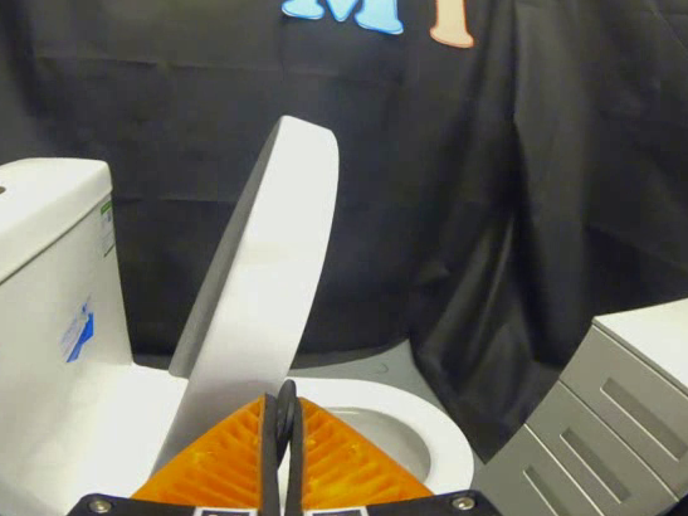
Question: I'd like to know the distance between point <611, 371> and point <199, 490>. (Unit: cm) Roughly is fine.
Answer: 60cm

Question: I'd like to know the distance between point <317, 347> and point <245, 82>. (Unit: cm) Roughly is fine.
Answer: 98cm

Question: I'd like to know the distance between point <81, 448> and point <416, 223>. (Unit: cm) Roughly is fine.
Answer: 115cm

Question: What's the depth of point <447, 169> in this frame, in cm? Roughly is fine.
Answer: 124cm

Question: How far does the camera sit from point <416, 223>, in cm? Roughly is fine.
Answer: 128cm

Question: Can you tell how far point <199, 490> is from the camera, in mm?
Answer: 86mm

